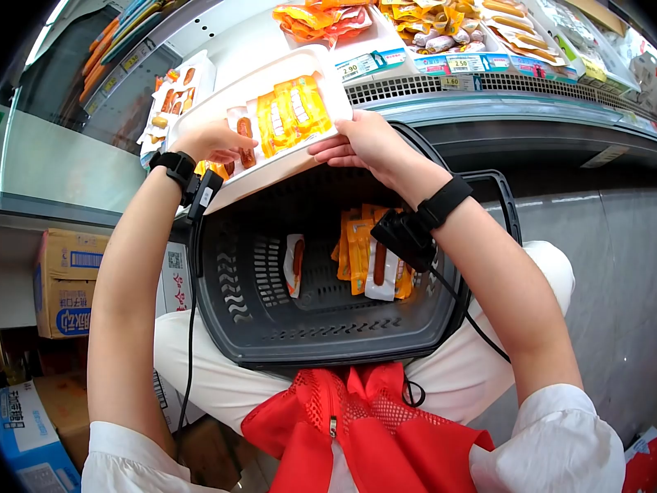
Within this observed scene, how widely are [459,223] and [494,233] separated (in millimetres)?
34

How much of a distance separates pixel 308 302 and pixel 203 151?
546 mm

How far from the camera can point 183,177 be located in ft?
0.80

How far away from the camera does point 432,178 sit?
202 millimetres

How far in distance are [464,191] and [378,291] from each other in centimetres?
43.8

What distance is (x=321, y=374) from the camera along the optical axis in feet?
1.16

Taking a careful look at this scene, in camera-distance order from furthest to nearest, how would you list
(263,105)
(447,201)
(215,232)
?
(215,232) → (263,105) → (447,201)

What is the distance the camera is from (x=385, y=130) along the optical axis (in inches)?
8.60

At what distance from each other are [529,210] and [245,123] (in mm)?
861

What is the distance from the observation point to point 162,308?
0.53 meters

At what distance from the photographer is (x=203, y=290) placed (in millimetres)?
465

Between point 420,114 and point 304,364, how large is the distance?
479 mm

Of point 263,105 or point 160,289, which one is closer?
point 263,105

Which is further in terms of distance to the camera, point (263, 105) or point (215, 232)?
point (215, 232)

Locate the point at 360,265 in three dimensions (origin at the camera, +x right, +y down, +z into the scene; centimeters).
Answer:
(8.1, 4.9, 63.7)

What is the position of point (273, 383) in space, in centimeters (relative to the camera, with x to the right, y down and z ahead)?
(-10.2, 24.1, 39.6)

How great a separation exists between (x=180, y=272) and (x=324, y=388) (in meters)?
0.54

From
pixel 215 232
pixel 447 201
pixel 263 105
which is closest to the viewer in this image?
pixel 447 201

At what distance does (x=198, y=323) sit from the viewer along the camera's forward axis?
1.420 ft

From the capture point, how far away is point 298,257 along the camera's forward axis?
747 millimetres

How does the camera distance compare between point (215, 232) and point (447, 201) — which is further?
point (215, 232)

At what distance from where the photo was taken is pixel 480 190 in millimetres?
595

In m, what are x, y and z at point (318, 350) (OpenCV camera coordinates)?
(-0.017, 0.167, 0.387)
